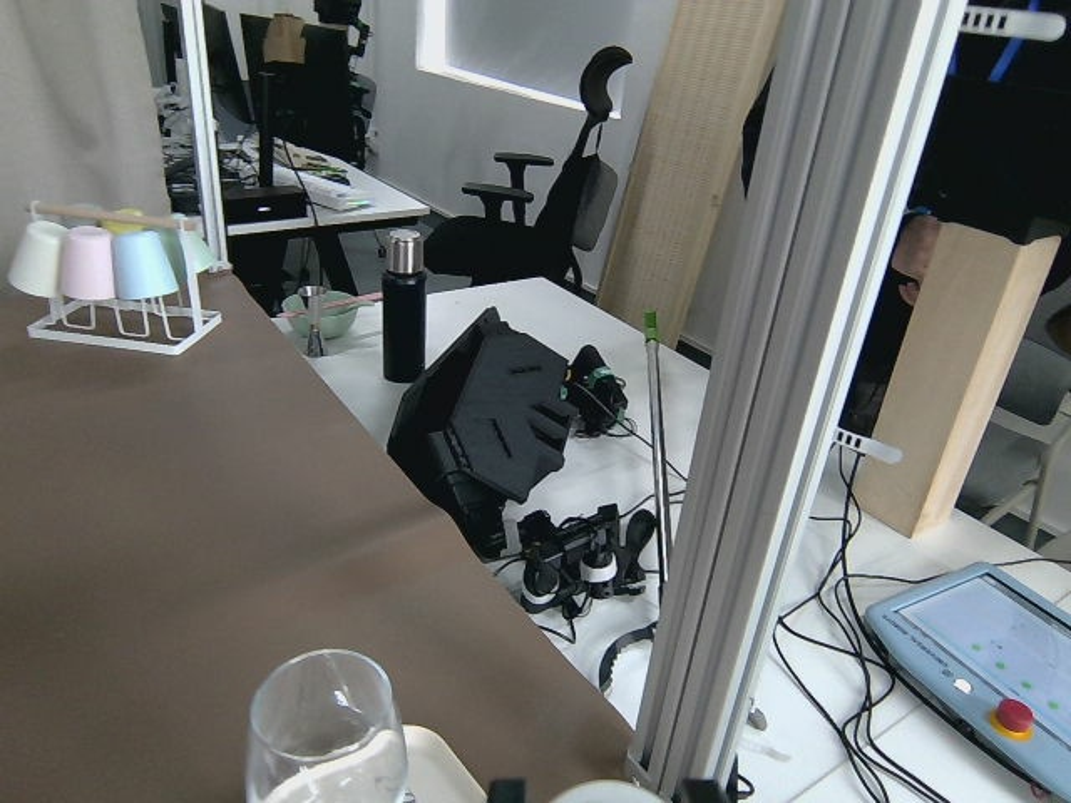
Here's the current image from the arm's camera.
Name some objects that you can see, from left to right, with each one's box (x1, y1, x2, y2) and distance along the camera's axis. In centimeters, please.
pastel cup: [8, 221, 69, 298], 105.6 cm
white cup rack: [27, 202, 223, 356], 122.0 cm
pastel cup: [60, 226, 115, 301], 105.0 cm
pastel cup: [112, 229, 179, 299], 106.0 cm
pastel cup: [159, 214, 218, 284], 108.0 cm
clear glass cup: [246, 649, 408, 803], 40.3 cm
green bowl: [281, 289, 363, 340], 135.5 cm
black thermos bottle: [382, 229, 427, 383], 122.2 cm
aluminum profile post: [626, 0, 966, 798], 32.5 cm
wooden block: [855, 224, 1059, 537], 90.3 cm

